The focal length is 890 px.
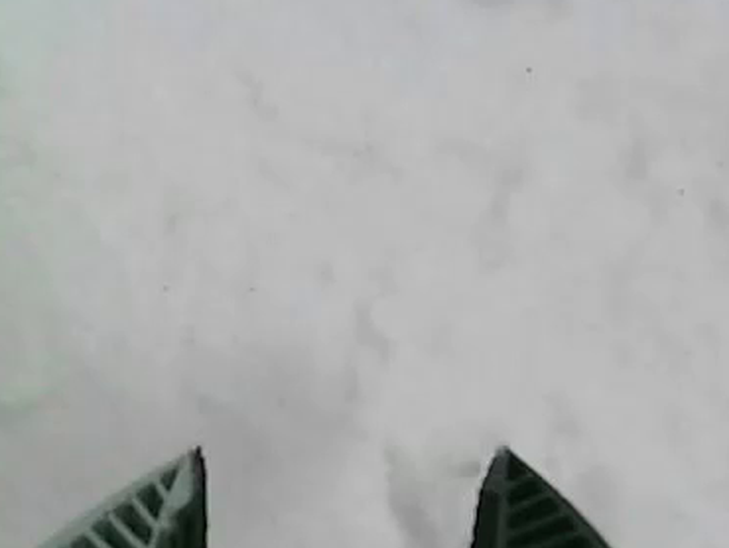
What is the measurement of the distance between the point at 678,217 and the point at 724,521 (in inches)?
2.22

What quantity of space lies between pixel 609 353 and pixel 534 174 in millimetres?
38

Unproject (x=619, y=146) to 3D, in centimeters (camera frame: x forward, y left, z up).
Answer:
(18.3, -4.9, 2.5)

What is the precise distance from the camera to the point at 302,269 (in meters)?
0.182

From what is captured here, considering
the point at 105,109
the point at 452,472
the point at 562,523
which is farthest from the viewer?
the point at 105,109

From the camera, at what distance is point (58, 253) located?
18.7 centimetres

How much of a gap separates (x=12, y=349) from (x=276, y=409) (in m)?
0.059

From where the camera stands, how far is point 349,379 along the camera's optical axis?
17.7 centimetres

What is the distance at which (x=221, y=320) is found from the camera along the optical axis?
7.13 inches

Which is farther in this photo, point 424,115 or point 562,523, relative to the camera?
point 424,115

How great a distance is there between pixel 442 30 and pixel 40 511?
130mm

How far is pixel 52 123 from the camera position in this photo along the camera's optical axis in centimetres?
19.5

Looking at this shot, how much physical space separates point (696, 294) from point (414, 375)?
0.177 ft

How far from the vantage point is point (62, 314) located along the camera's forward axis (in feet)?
0.604

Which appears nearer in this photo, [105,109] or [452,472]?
[452,472]

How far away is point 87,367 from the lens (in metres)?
0.181

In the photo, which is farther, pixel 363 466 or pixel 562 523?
pixel 363 466

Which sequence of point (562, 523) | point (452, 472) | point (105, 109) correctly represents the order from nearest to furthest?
point (562, 523), point (452, 472), point (105, 109)

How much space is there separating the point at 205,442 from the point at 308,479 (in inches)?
0.87

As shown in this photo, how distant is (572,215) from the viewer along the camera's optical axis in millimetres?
181

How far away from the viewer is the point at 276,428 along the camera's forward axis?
0.175 m

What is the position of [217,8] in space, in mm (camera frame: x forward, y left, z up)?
(198, 33, 59)

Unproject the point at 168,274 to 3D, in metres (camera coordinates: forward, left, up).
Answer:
(0.184, 0.041, 0.000)
